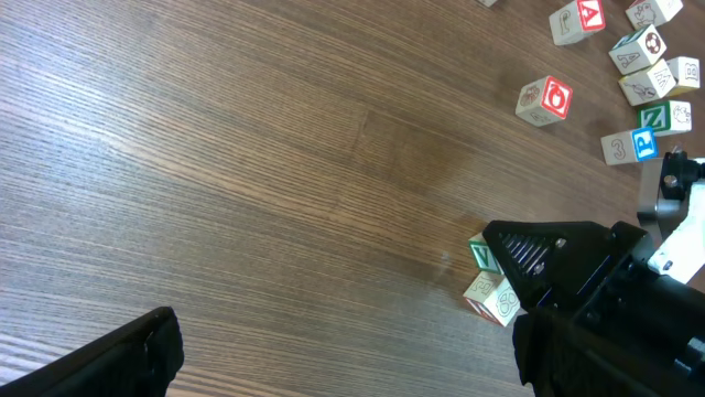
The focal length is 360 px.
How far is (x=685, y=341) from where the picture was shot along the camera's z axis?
0.515 feet

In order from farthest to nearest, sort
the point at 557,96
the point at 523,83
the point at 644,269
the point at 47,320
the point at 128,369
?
1. the point at 523,83
2. the point at 557,96
3. the point at 47,320
4. the point at 644,269
5. the point at 128,369

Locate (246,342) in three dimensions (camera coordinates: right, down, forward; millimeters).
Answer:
(-75, 101, 251)

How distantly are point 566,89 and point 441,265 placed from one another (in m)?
0.189

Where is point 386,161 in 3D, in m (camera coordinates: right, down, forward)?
(0.027, -0.031, 0.289)

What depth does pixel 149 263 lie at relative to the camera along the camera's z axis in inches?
9.24

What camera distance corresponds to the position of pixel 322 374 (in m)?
0.267

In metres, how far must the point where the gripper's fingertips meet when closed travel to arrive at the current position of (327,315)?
0.183

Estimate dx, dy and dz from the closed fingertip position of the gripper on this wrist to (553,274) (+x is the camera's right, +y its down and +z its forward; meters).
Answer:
(0.114, 0.008, 0.106)

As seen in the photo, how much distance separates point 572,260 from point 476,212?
0.391ft

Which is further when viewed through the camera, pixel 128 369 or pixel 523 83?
pixel 523 83

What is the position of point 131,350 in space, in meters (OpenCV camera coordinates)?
(-0.048, 0.032, 0.076)

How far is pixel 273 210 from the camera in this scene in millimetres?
260

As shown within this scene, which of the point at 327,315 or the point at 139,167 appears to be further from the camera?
the point at 327,315

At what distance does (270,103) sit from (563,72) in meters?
0.289

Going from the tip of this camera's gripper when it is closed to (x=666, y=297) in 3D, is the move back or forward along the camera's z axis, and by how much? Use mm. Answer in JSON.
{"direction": "forward", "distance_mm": 75}

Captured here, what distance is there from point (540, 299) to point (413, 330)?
0.124m

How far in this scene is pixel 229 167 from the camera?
25.2 cm

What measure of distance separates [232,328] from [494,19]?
343 mm

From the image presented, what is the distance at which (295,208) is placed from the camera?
265 mm

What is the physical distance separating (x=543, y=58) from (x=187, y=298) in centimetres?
37.4

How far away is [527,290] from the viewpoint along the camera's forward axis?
211mm

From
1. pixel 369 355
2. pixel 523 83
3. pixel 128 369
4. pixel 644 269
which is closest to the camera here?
pixel 128 369

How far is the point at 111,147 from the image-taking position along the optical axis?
23.1 cm

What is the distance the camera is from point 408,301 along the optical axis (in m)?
0.290

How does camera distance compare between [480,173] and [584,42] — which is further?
[584,42]

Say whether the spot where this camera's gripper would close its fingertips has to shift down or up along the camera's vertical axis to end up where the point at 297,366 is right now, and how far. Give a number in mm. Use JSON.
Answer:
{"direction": "down", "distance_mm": 89}
